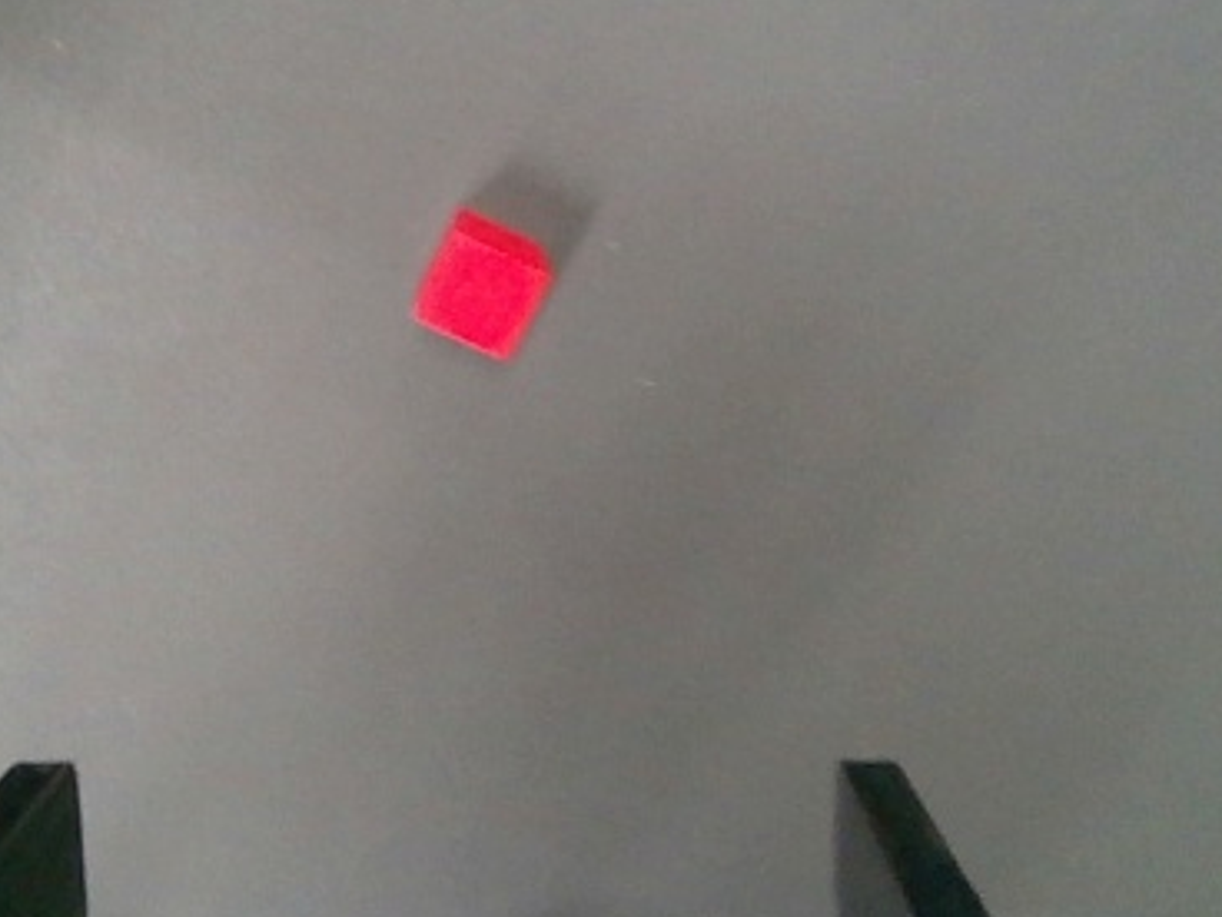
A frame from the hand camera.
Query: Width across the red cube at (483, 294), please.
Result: 4.0 centimetres or so.
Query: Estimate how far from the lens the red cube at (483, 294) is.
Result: Its depth is about 44.5 centimetres.
